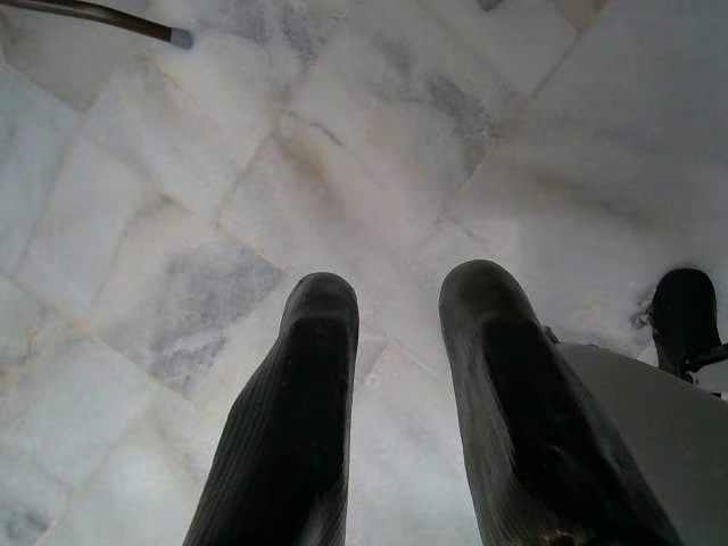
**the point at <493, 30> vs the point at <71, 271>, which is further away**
the point at <71, 271>

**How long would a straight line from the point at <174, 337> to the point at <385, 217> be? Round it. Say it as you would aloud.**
thirty-seven centimetres

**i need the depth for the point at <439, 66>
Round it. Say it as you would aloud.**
sixty-three centimetres

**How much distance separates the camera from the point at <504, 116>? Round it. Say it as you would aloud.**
sixty-two centimetres

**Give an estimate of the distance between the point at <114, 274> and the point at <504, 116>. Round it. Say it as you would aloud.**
sixty-two centimetres

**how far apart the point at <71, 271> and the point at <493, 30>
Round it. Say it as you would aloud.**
seventy-three centimetres

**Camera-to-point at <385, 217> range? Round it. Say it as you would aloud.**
sixty-five centimetres

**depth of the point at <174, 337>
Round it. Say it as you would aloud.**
seventy centimetres

